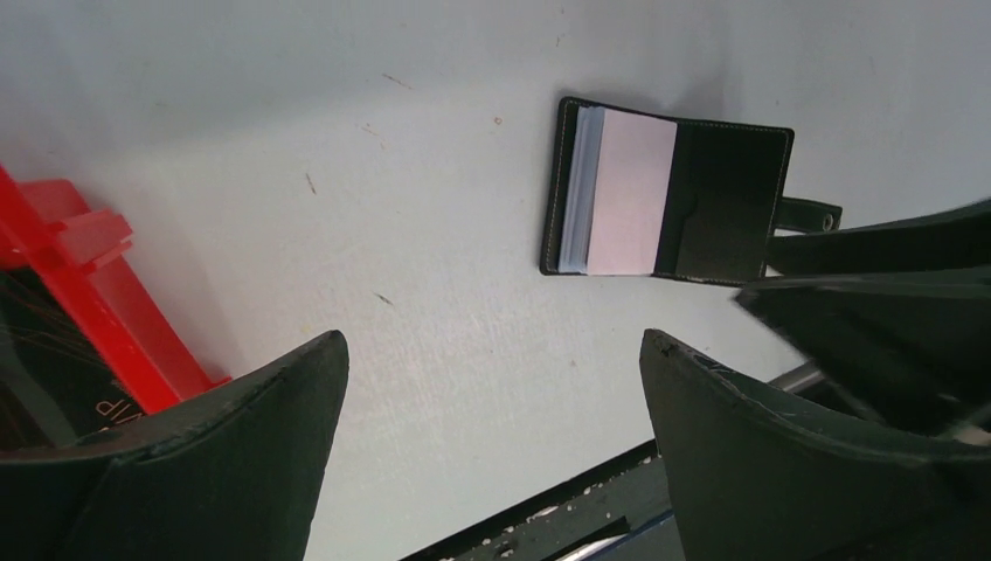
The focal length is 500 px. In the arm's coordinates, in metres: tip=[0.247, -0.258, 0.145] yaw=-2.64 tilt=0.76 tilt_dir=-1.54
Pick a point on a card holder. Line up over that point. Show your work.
Card holder: pixel (727, 207)
Going straight down, the gripper lands at: (393, 265)
Error right in the picture ≈ 0.203 m
Error up in the picture ≈ 0.027 m
Picture right, in the arm's axes = (cos(yaw), sin(yaw)) = (cos(-2.64), sin(-2.64)) = (-0.877, -0.481)
Picture up, in the arm's axes = (-sin(yaw), cos(yaw)) = (0.481, -0.877)
Move = error right × picture right + error up × picture up = 0.203 × (-0.877, -0.481) + 0.027 × (0.481, -0.877) = (-0.165, -0.121) m
New position = tip + move = (0.247, -0.258) + (-0.165, -0.121) = (0.082, -0.379) m
Distance to move = √((-0.165)² + (-0.121)²) = 0.205 m
Lined up already (within 0.02 m)? 0.205 ≥ 0.02, so no
